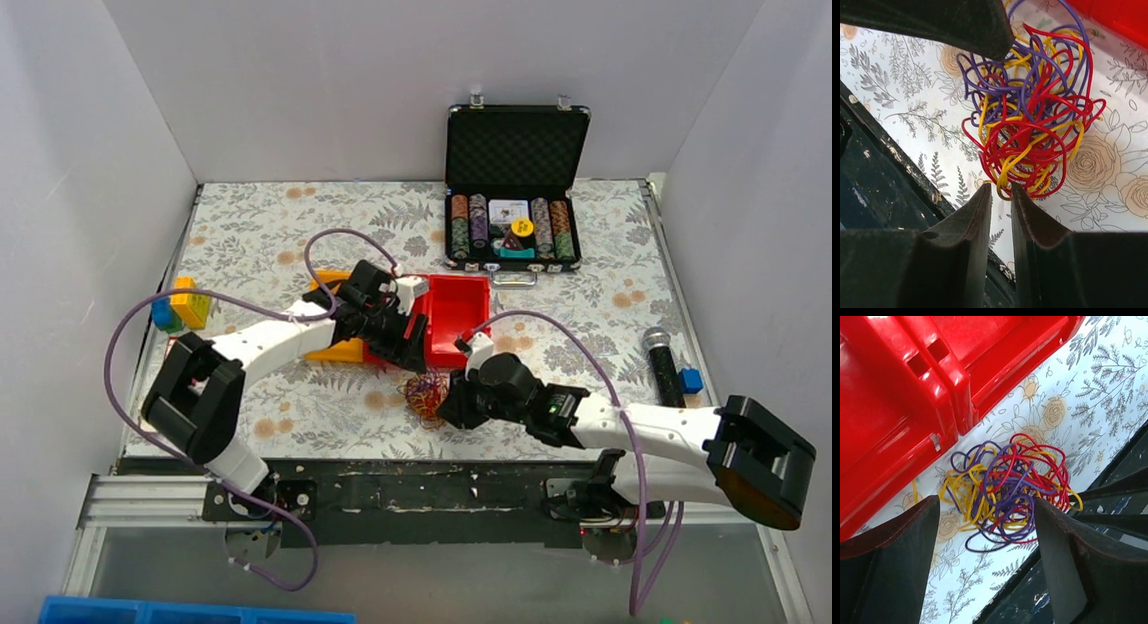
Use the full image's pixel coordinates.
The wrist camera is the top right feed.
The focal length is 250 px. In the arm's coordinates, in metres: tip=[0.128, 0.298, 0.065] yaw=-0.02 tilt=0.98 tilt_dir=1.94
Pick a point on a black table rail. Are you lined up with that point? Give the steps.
Black table rail: pixel (855, 167)
Spot straight below the gripper: (1003, 188)
Gap right in the image ≈ -0.236 m
Gap up in the image ≈ 0.007 m
Image right, in the arm's axes = (cos(yaw), sin(yaw)) = (cos(-0.02), sin(-0.02)) = (1.000, -0.020)
Image up, in the arm's axes = (-sin(yaw), cos(yaw)) = (0.020, 1.000)
Move = gap right × image right + gap up × image up = -0.236 × (1.000, -0.020) + 0.007 × (0.020, 1.000) = (-0.236, 0.012) m
Target = tip + move = (0.128, 0.298) + (-0.236, 0.012) = (-0.108, 0.310) m
Distance to move = √((-0.236)² + 0.012²) = 0.236 m
Lined up (within 0.02 m)? 0.236 ≥ 0.02, so no
